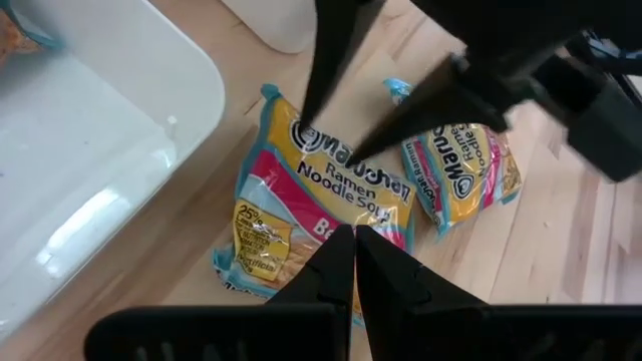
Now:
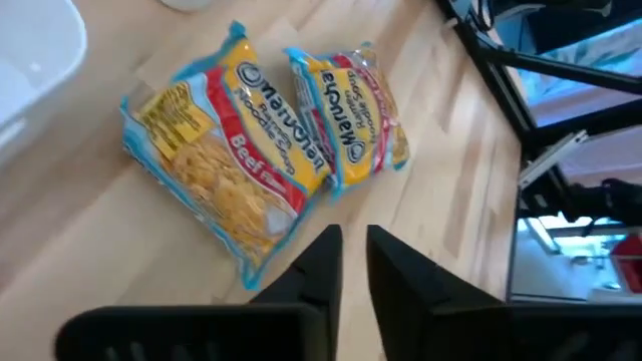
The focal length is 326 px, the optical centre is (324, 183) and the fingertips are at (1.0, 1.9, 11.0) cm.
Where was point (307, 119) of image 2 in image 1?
[408, 153]
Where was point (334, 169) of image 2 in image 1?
[440, 206]
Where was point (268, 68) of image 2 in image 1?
[366, 105]
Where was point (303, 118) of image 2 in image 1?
[404, 151]
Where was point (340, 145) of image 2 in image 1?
[446, 179]
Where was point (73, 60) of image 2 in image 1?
[217, 114]
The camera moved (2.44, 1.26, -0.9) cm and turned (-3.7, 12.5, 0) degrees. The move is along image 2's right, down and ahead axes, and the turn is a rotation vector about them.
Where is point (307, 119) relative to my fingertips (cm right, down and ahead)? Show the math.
In image 1: (408, 153)
Lens distortion: small
With the camera's turn undone = (408, 153) rotated by (3.7, -12.5, 0) degrees = (335, 133)
Shift in x = 335 - 307 = 28 px
Pixels from centre = 335 - 324 = 11 px
Depth = (focal length * move right - pixels from centre * move ahead) / shift = (326 * 2.44 - 11 * (-0.9)) / 28 = (795.44 - (-9.9)) / 28 = 805.34 / 28 = 28.8 cm
Right of the camera = (x - centre x) * depth / focal length = (307 - 324) * 28.8 / 326 = -1.5 cm
Down from the camera = (y - centre y) * depth / focal length = (119 - 183) * 28.8 / 326 = -5.7 cm
From the fingertips = (right, down, depth) - fingertips = (-1.5, -5.7, 28.8) - (1.0, 1.9, 11.0) = (-2.5, -7.6, 17.8) cm
Between the fingers? no
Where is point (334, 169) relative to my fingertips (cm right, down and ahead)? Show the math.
In image 1: (440, 206)
Lens distortion: small
With the camera's turn undone = (440, 206) rotated by (3.7, -12.5, 0) degrees = (364, 184)
Shift in x = 364 - 334 = 30 px
Pixels from centre = 364 - 324 = 40 px
Depth = (focal length * move right - pixels from centre * move ahead) / shift = (326 * 2.44 - 40 * (-0.9)) / 30 = (795.44 - (-36)) / 30 = 831.44 / 30 = 27.7 cm
Right of the camera = (x - centre x) * depth / focal length = (334 - 324) * 27.7 / 326 = 0.8 cm
Down from the camera = (y - centre y) * depth / focal length = (169 - 183) * 27.7 / 326 = -1.2 cm
From the fingertips = (right, down, depth) - fingertips = (0.8, -1.2, 27.7) - (1.0, 1.9, 11.0) = (-0.2, -3.1, 16.7) cm
Between the fingers? no
